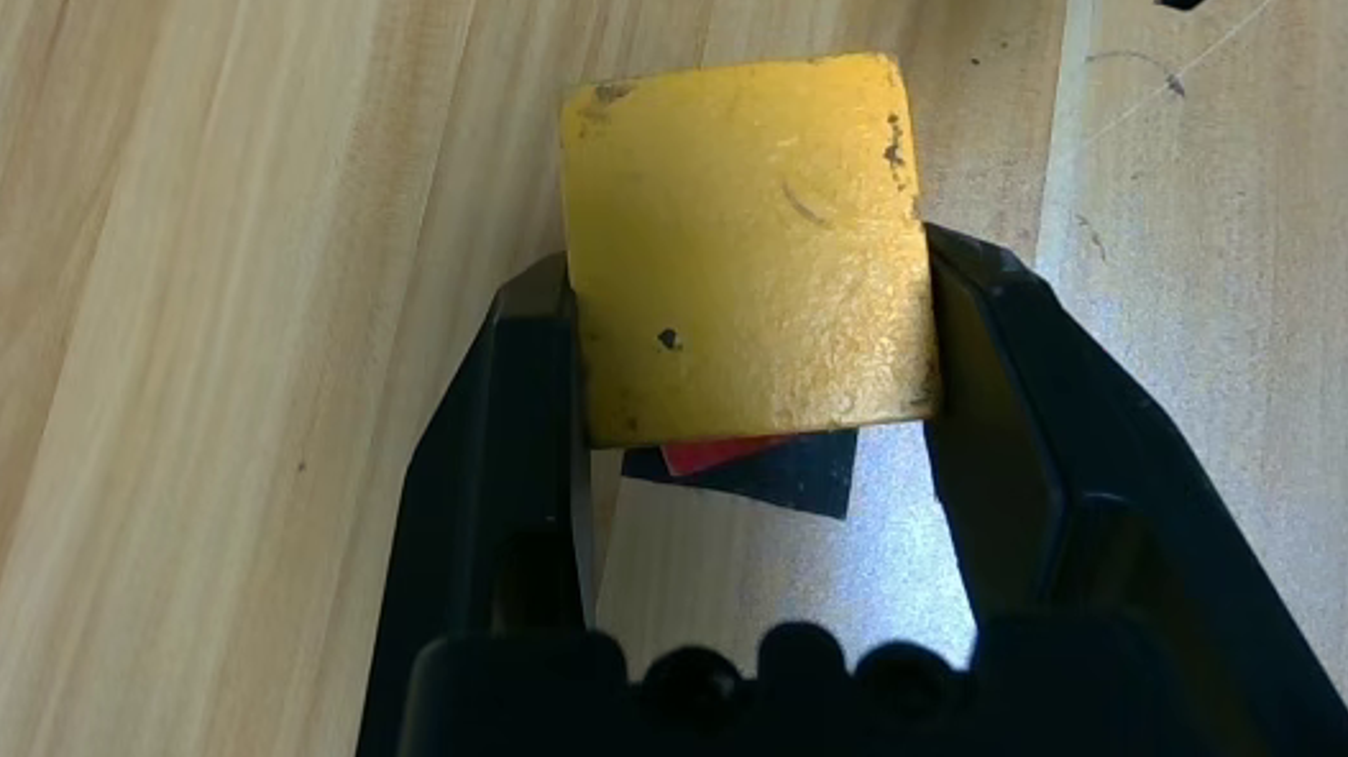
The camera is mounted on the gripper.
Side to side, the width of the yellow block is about 3.8 cm.
